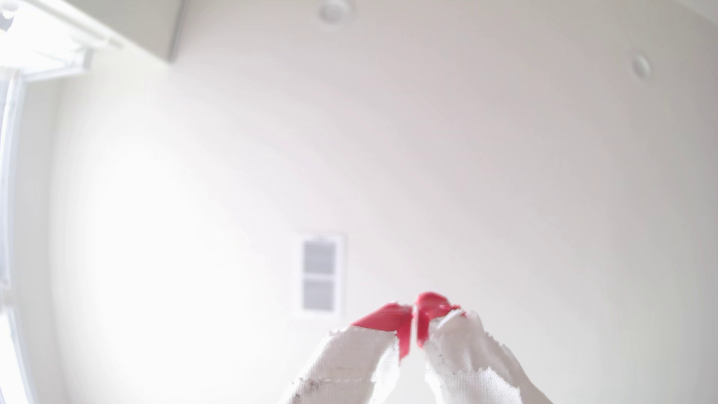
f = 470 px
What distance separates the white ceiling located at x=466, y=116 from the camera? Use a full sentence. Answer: Seen from the camera, the white ceiling located at x=466, y=116 lies at a depth of 103.8 cm.
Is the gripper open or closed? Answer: Closed, or nearly so
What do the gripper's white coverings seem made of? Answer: They seem to be made of woven fabric.
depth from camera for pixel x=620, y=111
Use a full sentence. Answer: The photo places pixel x=620, y=111 at a depth of 100.9 cm.
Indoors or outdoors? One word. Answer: Indoors
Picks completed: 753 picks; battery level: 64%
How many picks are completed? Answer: 753 picks
